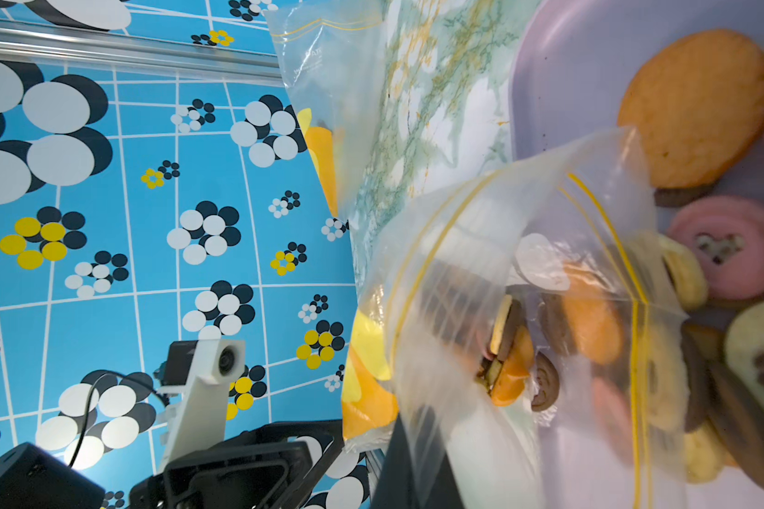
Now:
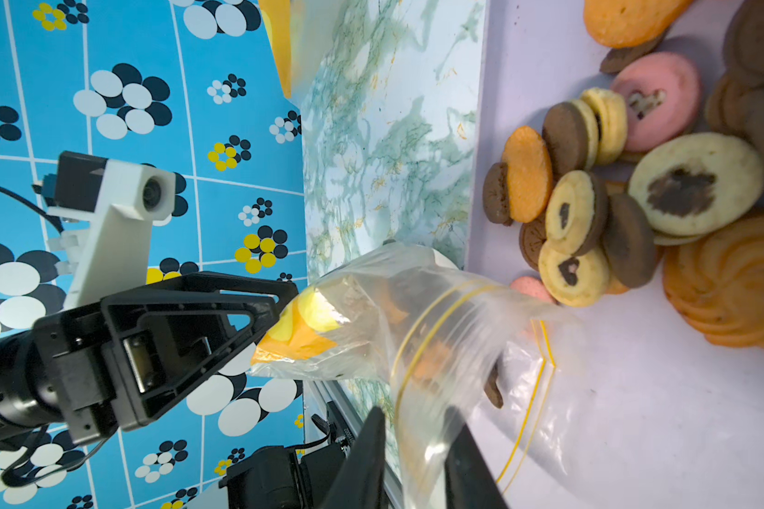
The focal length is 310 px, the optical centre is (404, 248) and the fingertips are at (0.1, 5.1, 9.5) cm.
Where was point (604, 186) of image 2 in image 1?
[695, 345]
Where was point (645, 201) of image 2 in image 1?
[754, 381]
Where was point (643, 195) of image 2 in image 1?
[750, 371]
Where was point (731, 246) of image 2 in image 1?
out of view
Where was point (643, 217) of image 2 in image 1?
[755, 405]
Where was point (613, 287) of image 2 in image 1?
[731, 462]
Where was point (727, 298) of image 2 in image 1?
out of view
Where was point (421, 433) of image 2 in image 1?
out of view
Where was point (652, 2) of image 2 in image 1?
[701, 149]
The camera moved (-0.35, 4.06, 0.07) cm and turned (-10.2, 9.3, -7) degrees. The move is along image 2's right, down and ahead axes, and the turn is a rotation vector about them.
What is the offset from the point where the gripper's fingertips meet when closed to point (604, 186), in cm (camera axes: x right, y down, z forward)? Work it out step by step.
Same point in image 1: (695, 345)
Lens distortion: small
With the camera's turn undone = (695, 345) rotated by (10.2, -9.3, 7) degrees = (595, 306)
Disparity in y = 306 - 186 = 120 px
Pixels from centre = 306 - 248 = 58 px
Depth = (focal length · move down - pixels from centre · move ahead) / disparity = (310 · 4.06 - 58 · 0.07) / 120 = (1258.6 - 4.06) / 120 = 1254.54 / 120 = 10.5 cm
Right of the camera = (x - centre x) · depth / focal length = (604 - 404) · 10.5 / 310 = 6.8 cm
Down from the camera = (y - centre y) · depth / focal length = (186 - 248) · 10.5 / 310 = -2.1 cm
From the fingertips = (right, down, depth) - fingertips = (6.8, -2.1, 10.5) - (0.1, 5.1, 9.5) = (6.7, -7.2, 1.0) cm
Would closing now pinch that exact spot? no
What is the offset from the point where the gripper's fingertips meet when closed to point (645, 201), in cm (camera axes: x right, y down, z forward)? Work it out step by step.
Same point in image 1: (754, 381)
Lens distortion: small
With the camera's turn undone = (754, 381) rotated by (10.2, -9.3, 7) degrees = (629, 337)
Disparity in y = 337 - 201 = 136 px
Pixels from centre = 337 - 248 = 89 px
Depth = (focal length · move down - pixels from centre · move ahead) / disparity = (310 · 4.06 - 89 · 0.07) / 136 = (1258.6 - 6.23) / 136 = 1252.37 / 136 = 9.2 cm
Right of the camera = (x - centre x) · depth / focal length = (645 - 404) · 9.2 / 310 = 7.2 cm
Down from the camera = (y - centre y) · depth / focal length = (201 - 248) · 9.2 / 310 = -1.4 cm
From the fingertips = (right, down, depth) - fingertips = (7.2, -1.4, 9.2) - (0.1, 5.1, 9.5) = (7.1, -6.5, -0.3) cm
Would closing now pinch that exact spot? no
